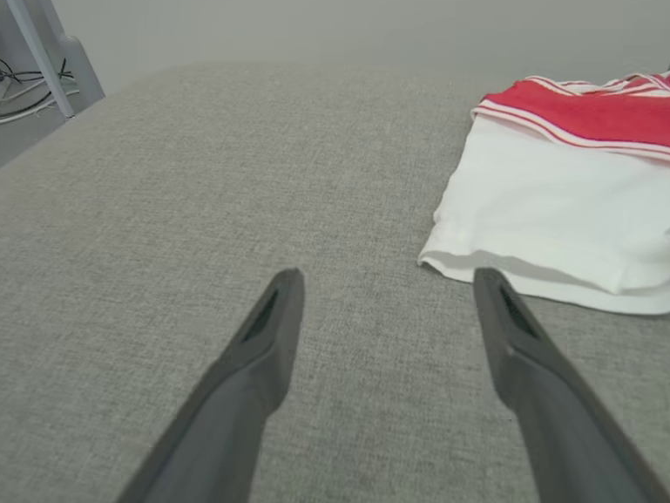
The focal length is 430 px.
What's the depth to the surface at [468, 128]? Roughly 236 mm.
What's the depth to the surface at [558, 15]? Roughly 514 mm.
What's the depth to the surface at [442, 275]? Roughly 159 mm.
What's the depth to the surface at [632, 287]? Roughly 137 mm.
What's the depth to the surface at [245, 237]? Roughly 190 mm.
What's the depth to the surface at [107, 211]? Roughly 219 mm.
